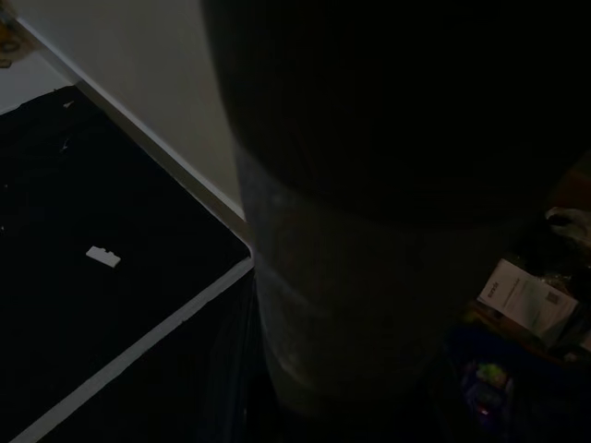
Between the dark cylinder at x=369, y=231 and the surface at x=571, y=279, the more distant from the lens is the surface at x=571, y=279.
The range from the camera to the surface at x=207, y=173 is 33.1 inches.
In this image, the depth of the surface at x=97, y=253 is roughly 33.2 inches.
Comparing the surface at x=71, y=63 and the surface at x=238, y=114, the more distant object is the surface at x=71, y=63.
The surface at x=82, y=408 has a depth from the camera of 26.0 inches.
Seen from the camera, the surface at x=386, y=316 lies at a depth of 1.9 inches.
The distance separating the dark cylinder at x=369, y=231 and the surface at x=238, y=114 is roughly 0.8 inches.
